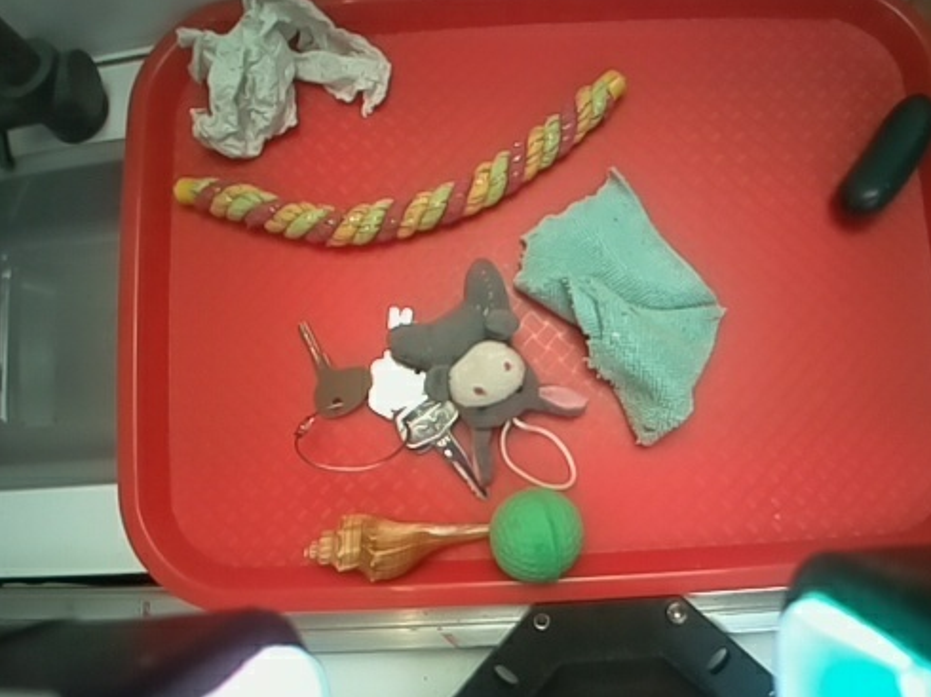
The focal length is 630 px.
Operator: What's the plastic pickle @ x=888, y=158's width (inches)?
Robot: approx. 1.0in
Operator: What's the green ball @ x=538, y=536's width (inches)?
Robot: approx. 1.6in
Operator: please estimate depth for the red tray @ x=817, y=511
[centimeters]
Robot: approx. 29.4cm
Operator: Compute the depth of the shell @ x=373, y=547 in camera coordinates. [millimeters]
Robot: approx. 277mm
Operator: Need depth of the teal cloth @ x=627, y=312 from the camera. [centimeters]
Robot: approx. 29.1cm
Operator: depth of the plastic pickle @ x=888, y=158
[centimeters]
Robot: approx. 29.1cm
